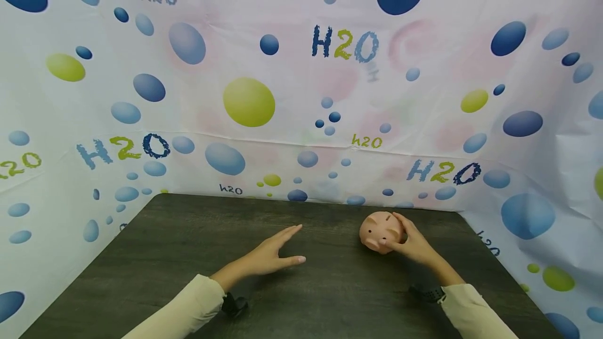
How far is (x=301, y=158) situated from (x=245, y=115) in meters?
0.199

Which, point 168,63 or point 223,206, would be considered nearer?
point 168,63

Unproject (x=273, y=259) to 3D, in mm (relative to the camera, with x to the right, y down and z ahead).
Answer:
(-56, 196, 432)

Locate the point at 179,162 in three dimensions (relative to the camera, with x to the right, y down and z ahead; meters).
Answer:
(-0.374, -0.024, 0.672)

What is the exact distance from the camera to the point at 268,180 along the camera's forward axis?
69.2cm

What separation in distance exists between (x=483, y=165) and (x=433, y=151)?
16.3 cm

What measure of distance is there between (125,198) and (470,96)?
0.978 meters

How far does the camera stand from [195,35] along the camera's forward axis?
1.436 ft

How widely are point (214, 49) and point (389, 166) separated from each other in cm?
53.2

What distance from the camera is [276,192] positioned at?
0.733m

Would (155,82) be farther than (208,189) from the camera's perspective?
No

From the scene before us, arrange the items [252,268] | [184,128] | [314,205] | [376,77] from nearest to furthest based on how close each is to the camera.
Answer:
[252,268] < [376,77] < [184,128] < [314,205]

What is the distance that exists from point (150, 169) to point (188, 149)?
14.4 cm

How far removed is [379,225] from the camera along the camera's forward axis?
1.765ft

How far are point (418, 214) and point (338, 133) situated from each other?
42.4cm

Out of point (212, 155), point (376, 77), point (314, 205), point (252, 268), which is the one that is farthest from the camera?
point (314, 205)

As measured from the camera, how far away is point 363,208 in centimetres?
73.3

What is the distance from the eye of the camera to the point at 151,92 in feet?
1.734

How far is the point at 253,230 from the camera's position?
0.625 m

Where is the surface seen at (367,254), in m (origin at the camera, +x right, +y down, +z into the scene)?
(0.171, 0.247, 0.580)

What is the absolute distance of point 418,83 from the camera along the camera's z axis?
1.592 ft

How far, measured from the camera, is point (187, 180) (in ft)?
2.365

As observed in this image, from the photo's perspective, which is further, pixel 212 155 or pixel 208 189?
pixel 208 189
